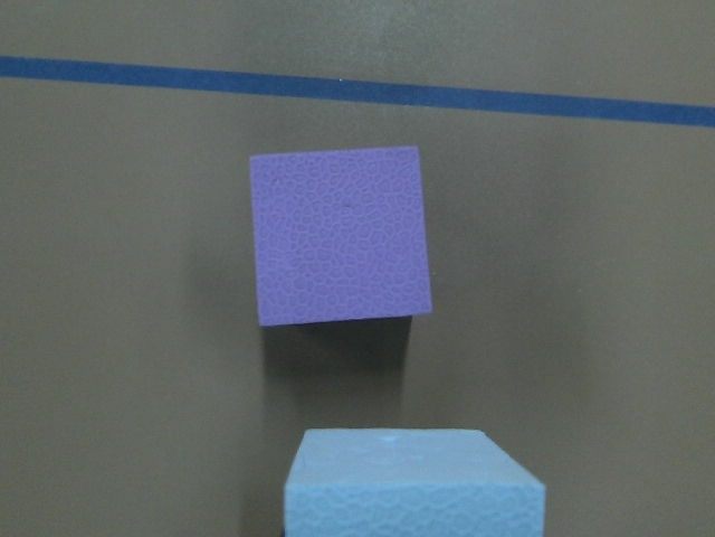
the purple block at pixel 340,236 grasp width (centimeters)	6.0
the purple block at pixel 340,236 vs the blue block at pixel 413,487 nearer	blue block
